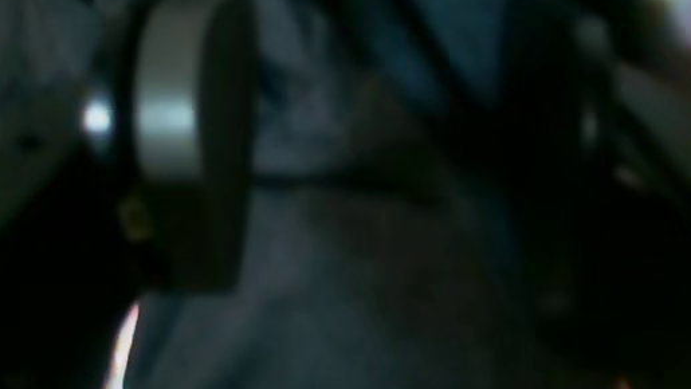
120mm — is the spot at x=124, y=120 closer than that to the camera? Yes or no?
Yes
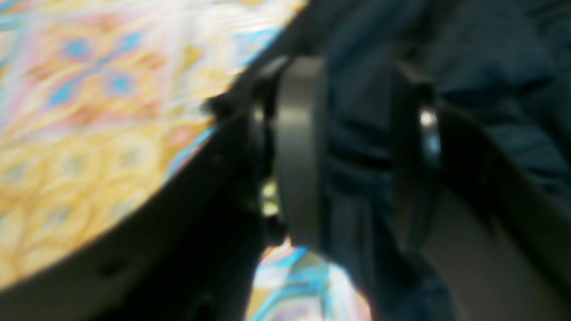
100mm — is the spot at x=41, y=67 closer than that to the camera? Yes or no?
No
